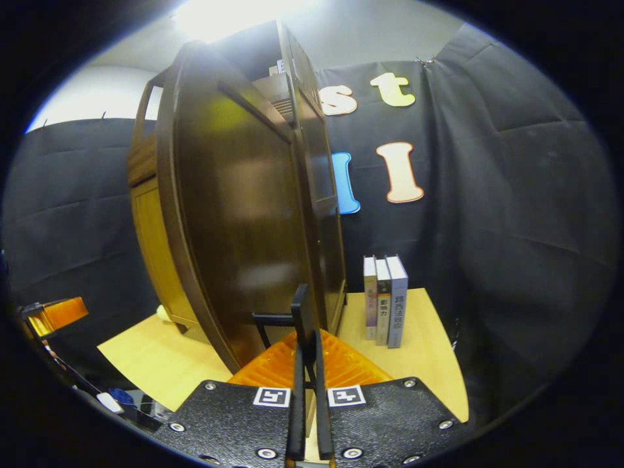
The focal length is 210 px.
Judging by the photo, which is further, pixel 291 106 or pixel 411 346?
pixel 411 346

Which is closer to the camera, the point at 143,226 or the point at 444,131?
the point at 143,226

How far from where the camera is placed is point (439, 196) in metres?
0.790

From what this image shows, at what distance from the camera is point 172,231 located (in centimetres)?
8.9

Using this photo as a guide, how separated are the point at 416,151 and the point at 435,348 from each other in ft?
2.862

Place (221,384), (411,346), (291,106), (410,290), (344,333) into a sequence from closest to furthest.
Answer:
(221,384) → (291,106) → (411,346) → (344,333) → (410,290)

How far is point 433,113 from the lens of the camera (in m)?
0.724

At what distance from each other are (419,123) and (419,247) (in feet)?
2.203

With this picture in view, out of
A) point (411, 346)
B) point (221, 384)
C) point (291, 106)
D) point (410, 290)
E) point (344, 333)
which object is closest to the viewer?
point (221, 384)

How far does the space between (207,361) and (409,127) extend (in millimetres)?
1303

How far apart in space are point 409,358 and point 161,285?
0.756 meters

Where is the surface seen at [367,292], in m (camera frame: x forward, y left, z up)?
(0.477, -0.136, -0.162)

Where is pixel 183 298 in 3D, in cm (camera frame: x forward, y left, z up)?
(49.7, 37.5, -21.0)

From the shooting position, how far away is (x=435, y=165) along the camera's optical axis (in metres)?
0.773

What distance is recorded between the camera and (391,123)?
80.9cm

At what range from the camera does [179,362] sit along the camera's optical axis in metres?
0.414

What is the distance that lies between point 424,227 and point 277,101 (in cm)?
80.7

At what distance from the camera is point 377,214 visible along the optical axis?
886 mm

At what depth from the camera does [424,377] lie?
1.008 feet

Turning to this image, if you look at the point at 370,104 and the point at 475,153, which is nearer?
the point at 475,153

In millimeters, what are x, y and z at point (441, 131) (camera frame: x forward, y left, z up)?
(714, -600, 541)

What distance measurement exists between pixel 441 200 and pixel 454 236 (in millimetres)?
192

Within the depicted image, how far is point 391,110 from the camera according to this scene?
800mm
